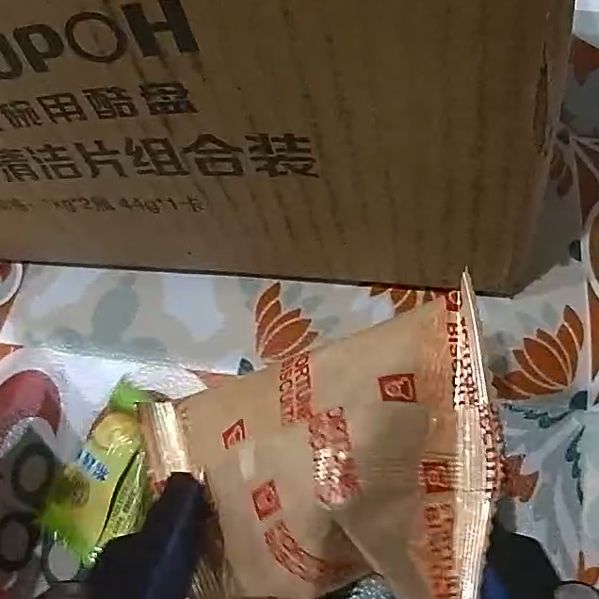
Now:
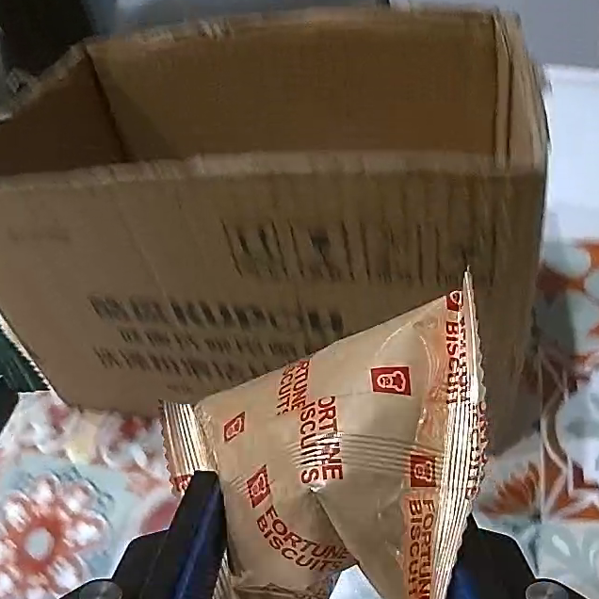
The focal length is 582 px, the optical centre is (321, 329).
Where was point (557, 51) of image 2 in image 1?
out of view
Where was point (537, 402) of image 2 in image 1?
[574, 212]
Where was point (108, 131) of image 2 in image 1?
out of view
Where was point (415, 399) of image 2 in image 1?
moved
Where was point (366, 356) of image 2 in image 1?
moved
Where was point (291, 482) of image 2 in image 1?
moved
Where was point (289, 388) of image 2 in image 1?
moved
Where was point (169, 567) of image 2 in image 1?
on the gripper
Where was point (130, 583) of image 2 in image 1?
on the gripper
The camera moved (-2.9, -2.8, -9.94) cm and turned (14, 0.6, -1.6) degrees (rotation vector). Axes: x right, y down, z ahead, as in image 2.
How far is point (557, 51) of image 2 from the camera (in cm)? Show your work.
Match in image 1: out of view, so can't triangulate
Estimated depth ≈ 118.0 cm
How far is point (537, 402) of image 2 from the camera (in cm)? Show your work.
Match in image 1: (574, 212)
Lens distortion: too large to triangulate
Estimated depth ≈ 26.5 cm
